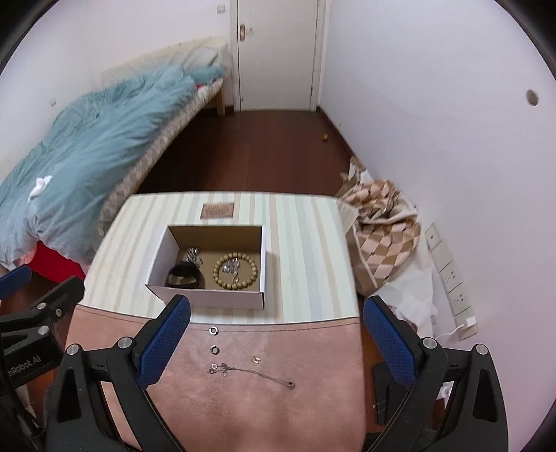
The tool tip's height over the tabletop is 207 mm.
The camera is 331 mm above the tabletop.
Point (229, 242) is 27 mm above the tabletop.
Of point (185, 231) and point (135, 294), point (135, 294) is lower.
